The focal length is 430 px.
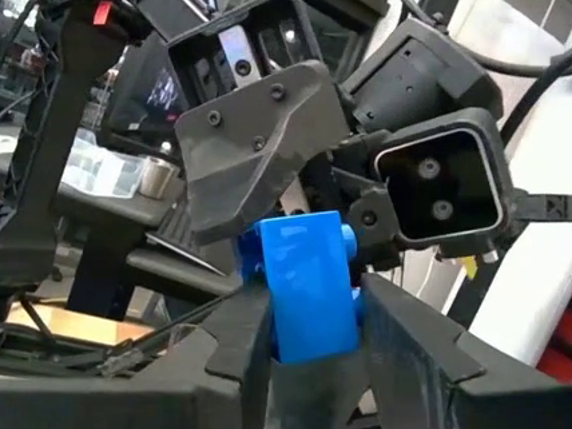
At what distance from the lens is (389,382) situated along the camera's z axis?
79mm

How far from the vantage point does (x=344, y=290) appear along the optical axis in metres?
0.096

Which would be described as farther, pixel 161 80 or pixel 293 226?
pixel 161 80

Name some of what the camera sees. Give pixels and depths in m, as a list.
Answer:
- blue four-stud block (305, 282): 0.095 m

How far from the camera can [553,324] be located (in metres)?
2.433

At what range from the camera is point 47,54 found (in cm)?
39.7

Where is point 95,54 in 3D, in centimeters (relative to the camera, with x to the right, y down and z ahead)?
(-18.6, -15.7, 41.2)

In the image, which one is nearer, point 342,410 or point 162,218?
point 342,410

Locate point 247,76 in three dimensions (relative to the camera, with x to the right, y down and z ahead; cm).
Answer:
(-1.5, -5.2, 16.3)

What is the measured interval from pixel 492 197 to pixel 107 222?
70.7cm

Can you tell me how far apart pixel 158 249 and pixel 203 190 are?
0.721 metres

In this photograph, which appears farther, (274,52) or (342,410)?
(274,52)

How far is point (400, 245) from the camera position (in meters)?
0.193

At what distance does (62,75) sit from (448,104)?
35.2 centimetres

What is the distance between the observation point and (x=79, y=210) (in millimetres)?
739

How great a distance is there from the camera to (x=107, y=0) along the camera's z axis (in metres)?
0.364

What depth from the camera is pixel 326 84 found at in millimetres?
146

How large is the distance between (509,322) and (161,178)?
2.264m
